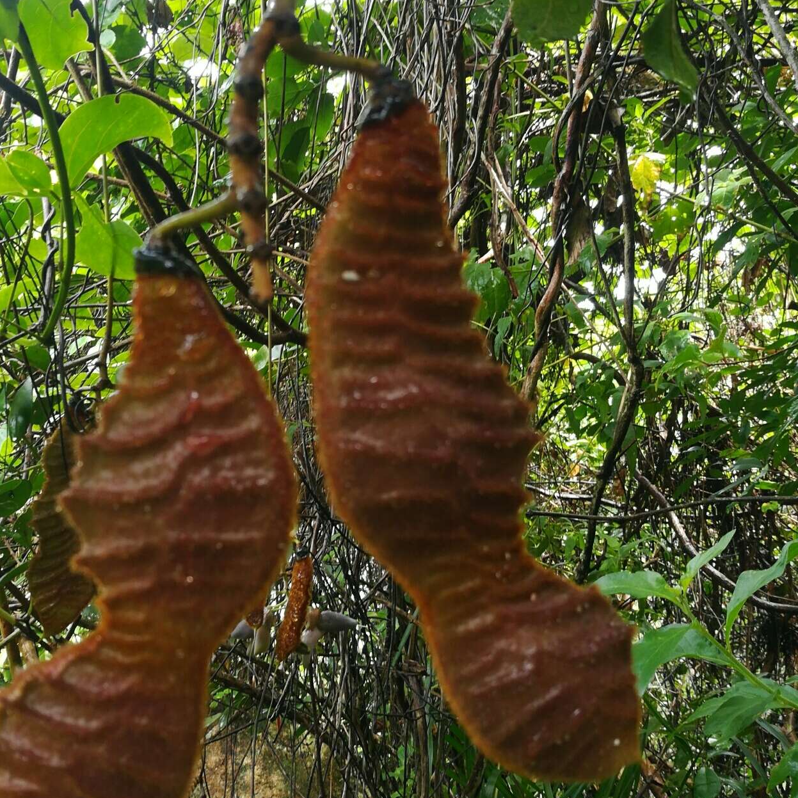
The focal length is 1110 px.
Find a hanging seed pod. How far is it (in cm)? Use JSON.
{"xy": [454, 468], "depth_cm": 21.2}
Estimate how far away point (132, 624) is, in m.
0.206
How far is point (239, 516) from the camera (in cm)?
20.6
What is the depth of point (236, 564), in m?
0.205
